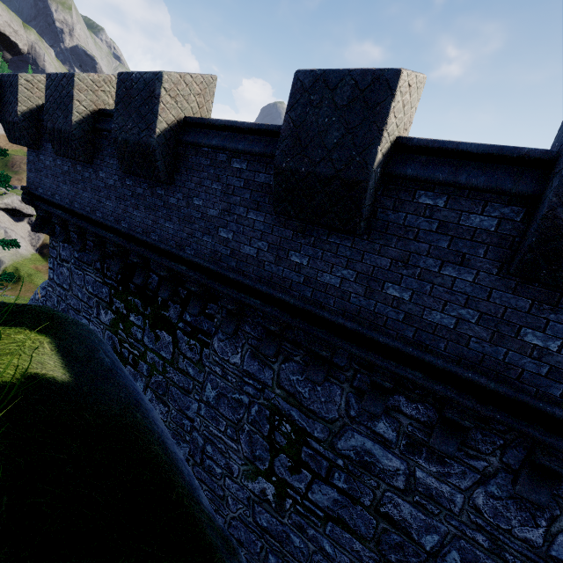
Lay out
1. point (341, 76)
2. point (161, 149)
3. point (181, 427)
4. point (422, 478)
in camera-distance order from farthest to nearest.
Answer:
point (181, 427), point (161, 149), point (422, 478), point (341, 76)

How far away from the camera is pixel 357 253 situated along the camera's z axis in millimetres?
3908

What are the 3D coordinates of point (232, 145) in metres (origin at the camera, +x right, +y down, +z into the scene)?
(-0.81, -2.27, 4.70)

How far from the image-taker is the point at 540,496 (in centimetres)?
339

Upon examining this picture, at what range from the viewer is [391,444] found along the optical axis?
442 centimetres

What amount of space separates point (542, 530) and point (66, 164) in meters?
11.8

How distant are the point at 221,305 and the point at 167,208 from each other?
2.31 m

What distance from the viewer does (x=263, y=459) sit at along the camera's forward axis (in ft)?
18.9

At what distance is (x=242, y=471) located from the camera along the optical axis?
6.08 m

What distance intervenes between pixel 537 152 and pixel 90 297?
10399 millimetres

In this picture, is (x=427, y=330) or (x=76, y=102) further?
(x=76, y=102)

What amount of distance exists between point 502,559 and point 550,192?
4773 mm

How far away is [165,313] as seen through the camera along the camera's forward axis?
6.88m

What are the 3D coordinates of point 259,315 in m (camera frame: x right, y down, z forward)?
(-0.42, 0.66, 5.46)

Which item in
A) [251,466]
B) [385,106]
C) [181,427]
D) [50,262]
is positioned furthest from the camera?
[50,262]

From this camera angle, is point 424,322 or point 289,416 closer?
point 424,322

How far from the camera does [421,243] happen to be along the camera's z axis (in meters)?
3.50

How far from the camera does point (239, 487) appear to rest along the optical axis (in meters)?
6.16

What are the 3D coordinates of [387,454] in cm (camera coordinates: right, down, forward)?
(168, 274, 446)

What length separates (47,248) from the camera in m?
44.1

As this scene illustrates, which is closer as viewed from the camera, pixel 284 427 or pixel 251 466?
pixel 284 427

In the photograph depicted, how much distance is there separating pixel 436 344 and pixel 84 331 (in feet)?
13.6

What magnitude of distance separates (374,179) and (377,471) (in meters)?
4.48
